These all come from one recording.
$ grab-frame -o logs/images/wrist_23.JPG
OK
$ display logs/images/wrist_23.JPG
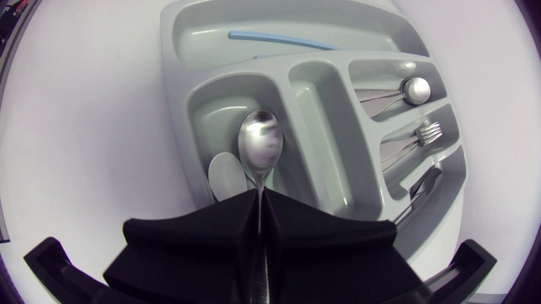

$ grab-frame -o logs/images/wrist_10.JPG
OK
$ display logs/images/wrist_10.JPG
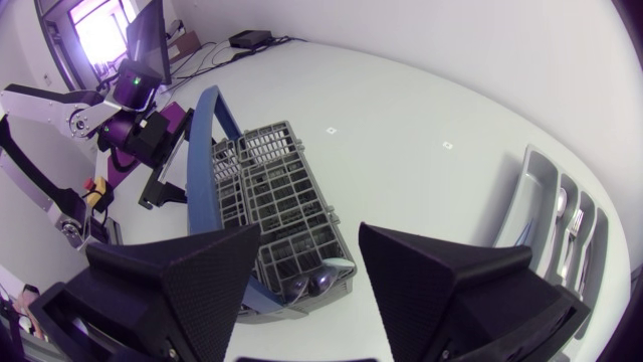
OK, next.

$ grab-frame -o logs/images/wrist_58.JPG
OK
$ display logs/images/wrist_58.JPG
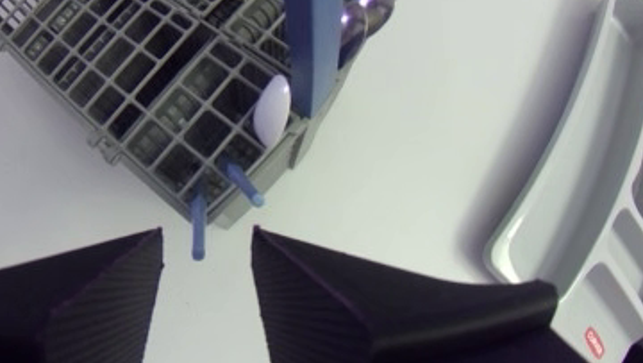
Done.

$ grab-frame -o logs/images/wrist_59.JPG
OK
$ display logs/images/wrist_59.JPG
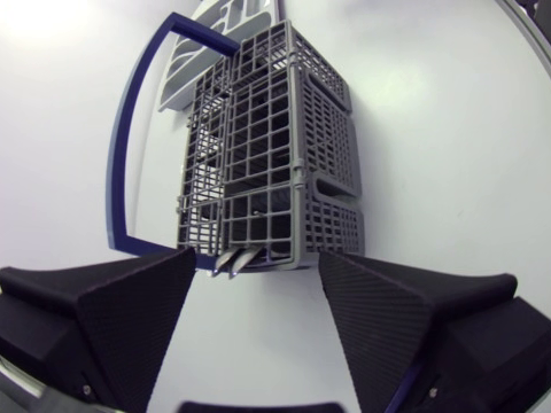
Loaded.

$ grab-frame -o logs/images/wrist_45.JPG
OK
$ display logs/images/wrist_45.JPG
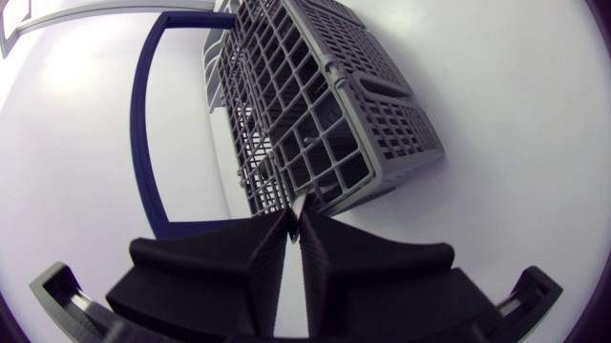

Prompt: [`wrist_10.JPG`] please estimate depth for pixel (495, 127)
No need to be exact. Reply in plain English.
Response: The estimated depth of pixel (495, 127) from the camera is 388 mm.

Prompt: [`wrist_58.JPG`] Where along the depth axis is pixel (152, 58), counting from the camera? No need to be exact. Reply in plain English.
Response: The estimated depth of pixel (152, 58) from the camera is 170 mm.

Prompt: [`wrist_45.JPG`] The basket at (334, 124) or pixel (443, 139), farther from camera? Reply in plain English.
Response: Ranking the basket at (334, 124) and pixel (443, 139) by depth, the farther comes out as pixel (443, 139).

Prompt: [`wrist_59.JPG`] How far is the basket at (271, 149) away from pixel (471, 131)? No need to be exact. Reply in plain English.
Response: As the crow flies, the basket at (271, 149) to pixel (471, 131) is 189 mm.

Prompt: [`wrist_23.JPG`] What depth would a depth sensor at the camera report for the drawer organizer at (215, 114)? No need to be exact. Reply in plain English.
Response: Relative to the camera, the drawer organizer at (215, 114) sits at a depth of 138 mm.

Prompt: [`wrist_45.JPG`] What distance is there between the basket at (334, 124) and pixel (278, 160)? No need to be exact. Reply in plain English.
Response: Taking depth into account, the basket at (334, 124) and pixel (278, 160) are 55 mm apart.

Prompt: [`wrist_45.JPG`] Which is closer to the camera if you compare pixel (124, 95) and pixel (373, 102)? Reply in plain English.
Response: Of pixel (124, 95) and pixel (373, 102), the lower depth value goes to pixel (373, 102).

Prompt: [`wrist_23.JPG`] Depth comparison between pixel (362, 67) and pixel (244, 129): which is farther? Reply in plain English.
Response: Measured from the camera, the farther of pixel (362, 67) and pixel (244, 129) is pixel (362, 67).

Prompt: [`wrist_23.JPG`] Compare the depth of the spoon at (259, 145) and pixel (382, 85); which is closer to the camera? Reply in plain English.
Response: Between the spoon at (259, 145) and pixel (382, 85), the one that comes first in depth is the spoon at (259, 145).

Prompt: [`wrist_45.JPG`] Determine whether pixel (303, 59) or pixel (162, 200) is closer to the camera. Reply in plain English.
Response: Of pixel (303, 59) and pixel (162, 200), the shallower in depth is pixel (303, 59).

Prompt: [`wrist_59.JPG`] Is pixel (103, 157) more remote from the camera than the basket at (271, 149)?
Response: Yes.

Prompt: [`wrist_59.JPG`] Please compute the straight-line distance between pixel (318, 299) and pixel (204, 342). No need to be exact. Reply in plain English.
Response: The distance separating pixel (318, 299) and pixel (204, 342) is roughly 232 mm.

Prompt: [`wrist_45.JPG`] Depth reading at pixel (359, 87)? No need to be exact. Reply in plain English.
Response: In camera coordinates, pixel (359, 87) has a depth of 111 mm.

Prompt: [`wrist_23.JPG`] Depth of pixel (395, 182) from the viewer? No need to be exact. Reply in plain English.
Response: The depth at pixel (395, 182) is 153 mm.

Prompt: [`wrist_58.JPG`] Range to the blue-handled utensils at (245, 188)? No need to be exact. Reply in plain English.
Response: The blue-handled utensils at (245, 188) appear at a camera distance of 160 mm.

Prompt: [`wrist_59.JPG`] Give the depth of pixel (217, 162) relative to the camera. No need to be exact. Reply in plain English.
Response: Measured from the camera, pixel (217, 162) is 220 mm away.

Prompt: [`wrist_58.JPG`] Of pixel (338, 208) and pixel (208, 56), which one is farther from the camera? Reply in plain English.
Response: Of pixel (208, 56) and pixel (338, 208), the one sitting further away is pixel (338, 208).

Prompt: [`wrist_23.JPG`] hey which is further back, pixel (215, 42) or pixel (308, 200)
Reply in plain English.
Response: Comparing how far pixel (215, 42) and pixel (308, 200) are from the camera, the farther is pixel (215, 42).

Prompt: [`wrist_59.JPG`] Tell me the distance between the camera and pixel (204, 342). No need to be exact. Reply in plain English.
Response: The distance from the camera to pixel (204, 342) is 378 mm.

